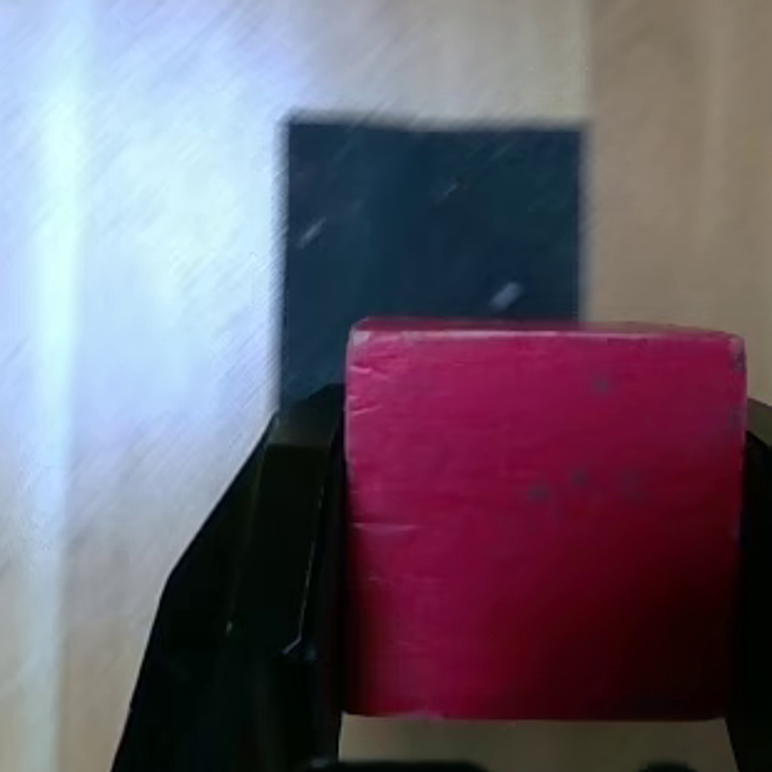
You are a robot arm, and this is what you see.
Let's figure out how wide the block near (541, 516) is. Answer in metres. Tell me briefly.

In reality, the block near (541, 516) is 0.039 m wide.

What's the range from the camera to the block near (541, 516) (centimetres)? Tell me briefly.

The block near (541, 516) is at a depth of 9.8 cm.

